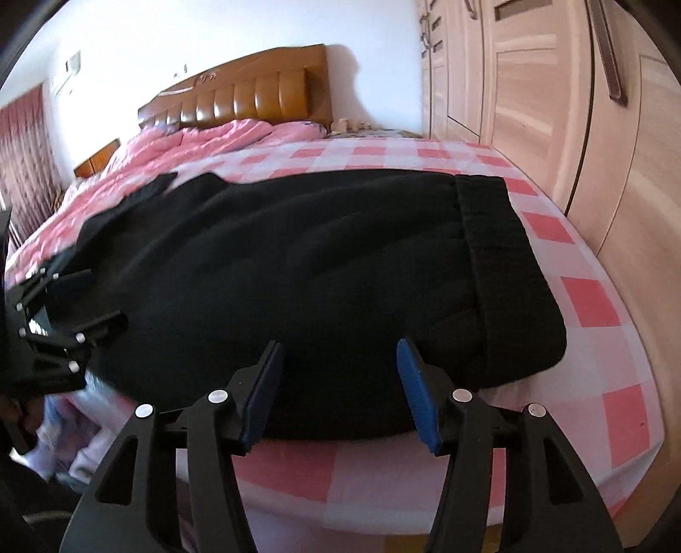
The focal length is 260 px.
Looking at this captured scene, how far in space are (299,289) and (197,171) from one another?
1.661 feet

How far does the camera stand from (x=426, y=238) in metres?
0.16

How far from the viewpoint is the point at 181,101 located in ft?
4.59

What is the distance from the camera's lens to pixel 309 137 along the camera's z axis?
1236 millimetres

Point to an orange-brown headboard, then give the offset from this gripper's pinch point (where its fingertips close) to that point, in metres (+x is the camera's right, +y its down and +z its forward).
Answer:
(247, 98), offset (-0.634, -1.267, 1.229)

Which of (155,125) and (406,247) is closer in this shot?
(406,247)

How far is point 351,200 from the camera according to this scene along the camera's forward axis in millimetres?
198

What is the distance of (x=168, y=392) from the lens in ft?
0.39

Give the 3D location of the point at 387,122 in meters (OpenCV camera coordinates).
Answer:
(0.306, -1.081, 1.527)

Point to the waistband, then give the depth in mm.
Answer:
(502, 251), 132 mm

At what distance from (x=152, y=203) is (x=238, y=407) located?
0.38 metres

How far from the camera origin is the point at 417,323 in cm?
12.3

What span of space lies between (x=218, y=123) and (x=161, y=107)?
2.352 feet

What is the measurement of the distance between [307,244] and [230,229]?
0.287 ft

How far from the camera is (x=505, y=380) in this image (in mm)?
97

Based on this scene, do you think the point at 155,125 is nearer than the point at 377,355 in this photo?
No

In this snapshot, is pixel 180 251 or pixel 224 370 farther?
pixel 180 251

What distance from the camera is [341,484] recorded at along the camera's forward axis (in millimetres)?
96

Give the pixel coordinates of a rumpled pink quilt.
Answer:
(204,141)

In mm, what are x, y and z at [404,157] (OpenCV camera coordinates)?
(101, -204, 386)
